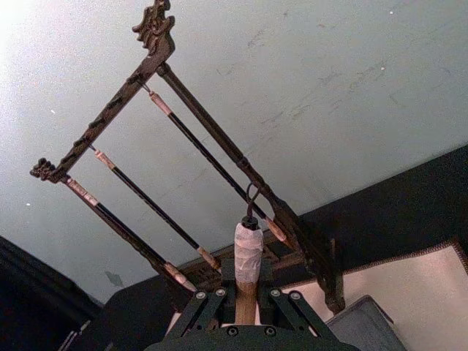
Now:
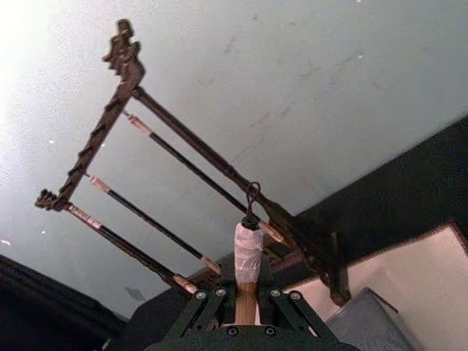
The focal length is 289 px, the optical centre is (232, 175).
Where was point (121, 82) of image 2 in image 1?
[148, 56]
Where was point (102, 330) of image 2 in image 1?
[74, 312]
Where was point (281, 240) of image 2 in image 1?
[284, 239]
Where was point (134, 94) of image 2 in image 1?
[158, 71]
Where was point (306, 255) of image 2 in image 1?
[307, 257]
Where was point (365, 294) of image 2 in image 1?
[365, 301]
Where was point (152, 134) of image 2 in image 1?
[171, 114]
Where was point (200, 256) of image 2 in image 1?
[197, 246]
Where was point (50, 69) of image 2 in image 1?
[64, 35]
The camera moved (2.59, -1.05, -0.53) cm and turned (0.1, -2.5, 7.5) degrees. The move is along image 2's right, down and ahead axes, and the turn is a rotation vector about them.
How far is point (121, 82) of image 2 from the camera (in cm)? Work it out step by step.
In image 1: (148, 56)
Lens distortion: small
Without the rotation = (148, 56) rotated by (-0.1, 2.5, -7.5) degrees = (147, 69)
Parallax in x = 147 - 121 = 26 px
Pixels from centre = 147 - 232 = -85 px
Depth = (focal length × move right - pixels from centre × move ahead) / parallax = (289 × 2.59 - (-85) × (-0.53)) / 26 = (748.51 - 45.05) / 26 = 703.46 / 26 = 27.1 cm
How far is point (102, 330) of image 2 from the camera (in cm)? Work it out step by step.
In image 1: (74, 312)
Lens distortion: small
Without the rotation = (74, 312) rotated by (-0.1, 2.5, -7.5) degrees = (109, 328)
Parallax in x = 109 - 102 = 7 px, too small to triangulate
Depth by eye ≈ 97.7 cm
